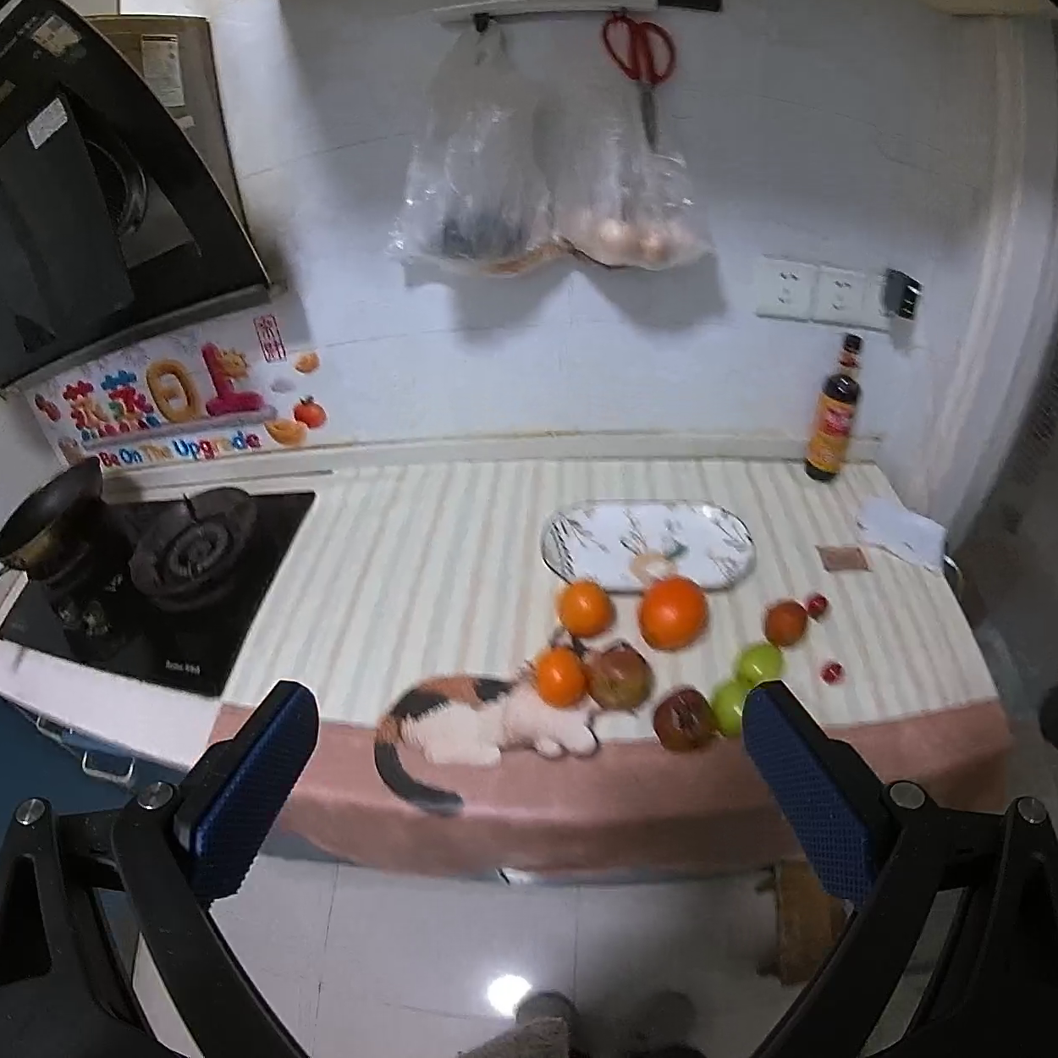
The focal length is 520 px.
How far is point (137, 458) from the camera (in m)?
0.897
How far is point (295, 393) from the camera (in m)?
0.788
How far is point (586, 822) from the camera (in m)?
0.439
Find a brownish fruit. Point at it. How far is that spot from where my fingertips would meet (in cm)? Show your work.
Where the fingertips would meet: at (526, 669), depth: about 13.1 cm
Brownish fruit: at (619, 674), depth: about 49.3 cm
Forward = object depth - fingertip depth = 49.3 - 13.1 = 36.2 cm
Right of the fingertips: about 9.2 cm
Down from the fingertips: about 10.3 cm
Total distance = sqrt(forward^2 + right^2 + down^2) = sqrt(36.2^2 + 9.2^2 + 10.3^2) = 38.7 cm
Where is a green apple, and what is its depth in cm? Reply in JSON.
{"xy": [728, 697], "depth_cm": 46.7}
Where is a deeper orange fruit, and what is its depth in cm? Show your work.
Position in the image: (672, 616)
Edge pixels: (672, 576), (672, 649)
Span in the image = 649 - 576 = 73 px
True span: about 8.0 cm
Distance from the camera = focal length * true span / span in the image = 520 * 8.0 / 73 = 57.0 cm
